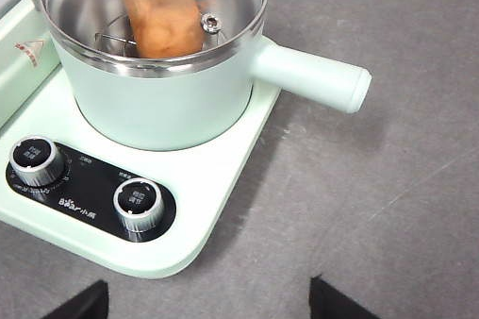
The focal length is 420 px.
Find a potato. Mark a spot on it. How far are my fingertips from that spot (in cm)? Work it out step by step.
Where the fingertips would meet: at (211, 293), depth: about 12.3 cm
Potato: at (163, 22), depth: about 29.7 cm
Forward = object depth - fingertip depth = 29.7 - 12.3 = 17.4 cm
Right of the fingertips: about -3.2 cm
Down from the fingertips: about -14.7 cm
Total distance = sqrt(forward^2 + right^2 + down^2) = sqrt(17.4^2 + (-3.2)^2 + (-14.7)^2) = 23.0 cm
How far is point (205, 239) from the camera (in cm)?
30.5
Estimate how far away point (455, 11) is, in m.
0.519
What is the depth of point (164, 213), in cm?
30.7
